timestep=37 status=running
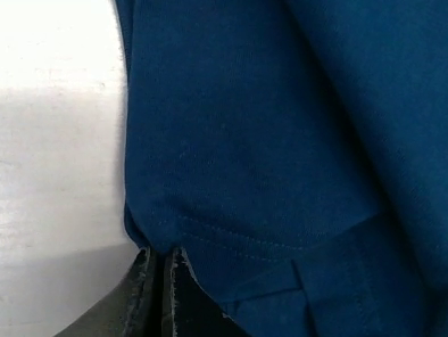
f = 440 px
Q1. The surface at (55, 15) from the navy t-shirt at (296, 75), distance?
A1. 7.6 centimeters.

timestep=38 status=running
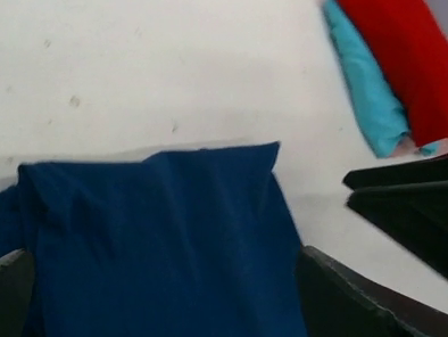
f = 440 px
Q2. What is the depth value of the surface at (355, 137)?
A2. 57.0 centimeters.

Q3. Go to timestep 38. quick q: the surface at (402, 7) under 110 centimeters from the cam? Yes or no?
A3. Yes.

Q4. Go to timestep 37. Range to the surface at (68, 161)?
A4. 13.9 centimeters.

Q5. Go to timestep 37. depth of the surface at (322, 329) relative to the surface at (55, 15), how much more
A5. 3.0 centimeters.

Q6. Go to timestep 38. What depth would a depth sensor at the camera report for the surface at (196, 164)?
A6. 34.8 centimeters.

